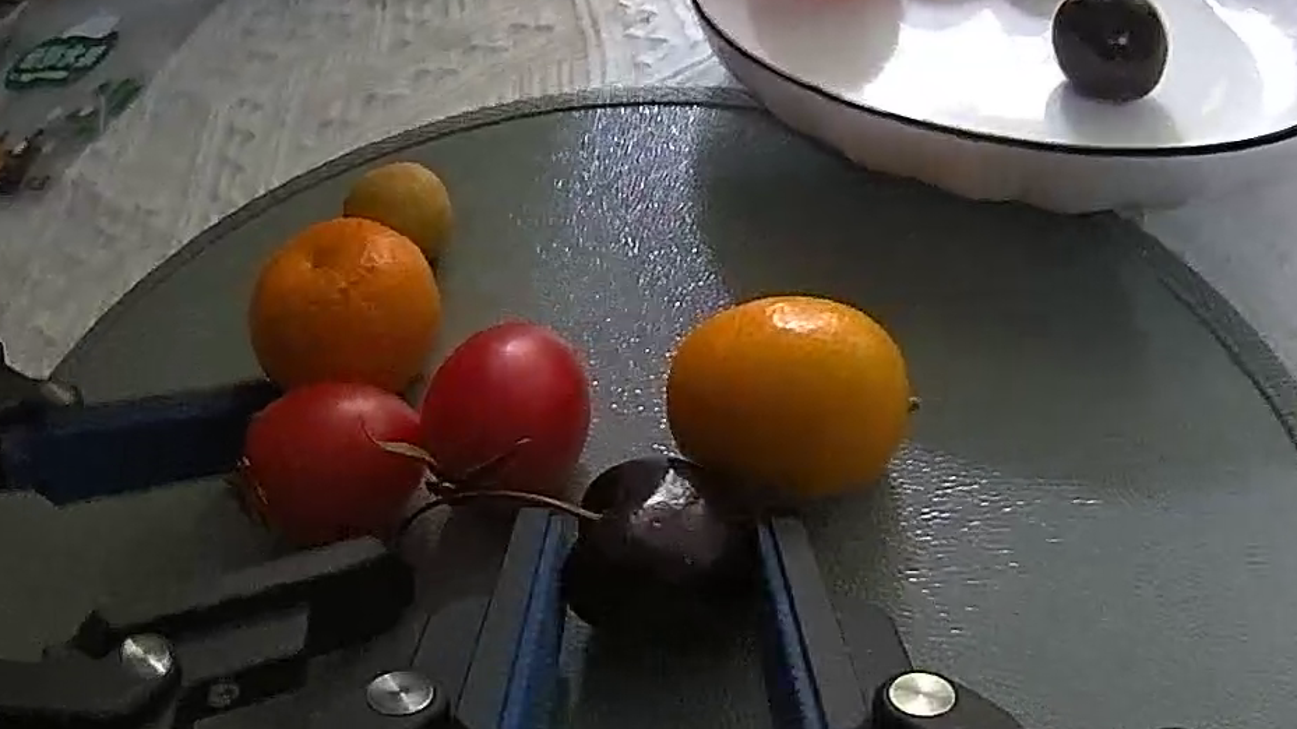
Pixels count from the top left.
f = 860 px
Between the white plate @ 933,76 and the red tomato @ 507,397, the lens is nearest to the red tomato.
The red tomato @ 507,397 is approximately 2.7cm in width.
